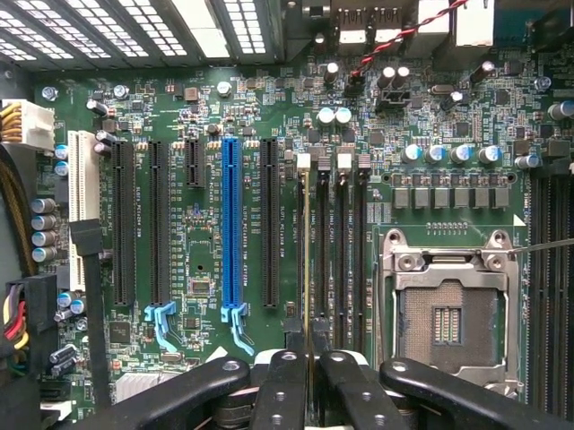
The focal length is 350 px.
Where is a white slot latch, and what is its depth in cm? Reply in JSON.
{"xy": [303, 161], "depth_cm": 17.7}
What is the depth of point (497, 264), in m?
0.187
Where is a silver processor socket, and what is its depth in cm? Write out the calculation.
Pixel: (448, 309)
Opposite edges: (379, 311), (517, 312)
Apparent span = √((517 − 379)² + (312 − 311)²) = 138 px
True span ≈ 7.4 cm
Depth = focal length × true span ÷ apparent span = 350 × 7.4 ÷ 138 = 18.8 cm
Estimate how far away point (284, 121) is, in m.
0.196
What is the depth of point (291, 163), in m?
0.196
